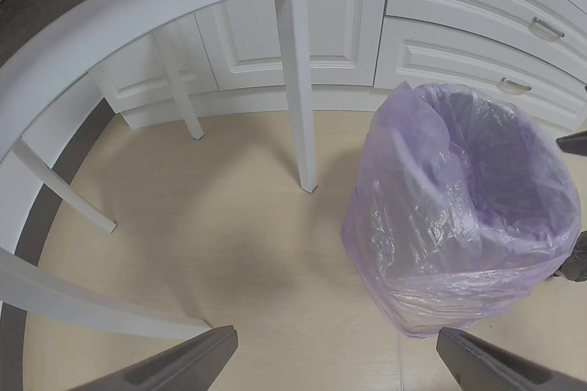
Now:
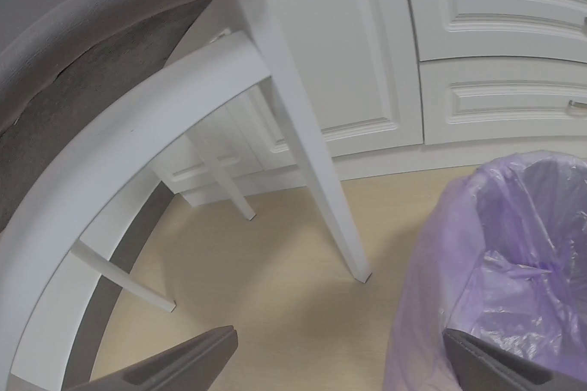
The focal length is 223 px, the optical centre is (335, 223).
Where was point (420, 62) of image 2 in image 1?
[385, 16]
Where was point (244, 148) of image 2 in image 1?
[203, 65]
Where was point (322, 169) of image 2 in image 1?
[302, 68]
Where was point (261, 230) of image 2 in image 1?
[209, 148]
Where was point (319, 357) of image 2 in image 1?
[269, 255]
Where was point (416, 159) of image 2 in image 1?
[363, 100]
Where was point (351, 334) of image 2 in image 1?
[299, 234]
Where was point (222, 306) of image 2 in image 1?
[169, 219]
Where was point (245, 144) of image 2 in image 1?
[205, 61]
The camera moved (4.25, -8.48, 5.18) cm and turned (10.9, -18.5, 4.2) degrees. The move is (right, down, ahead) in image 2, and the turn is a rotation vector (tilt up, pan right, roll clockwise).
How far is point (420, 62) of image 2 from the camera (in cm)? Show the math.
Same point in image 1: (385, 16)
Lens distortion: too large to triangulate
Depth ≈ 32.3 cm
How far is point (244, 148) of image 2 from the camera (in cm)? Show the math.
Same point in image 1: (203, 65)
Lens distortion: too large to triangulate
Depth ≈ 51.4 cm
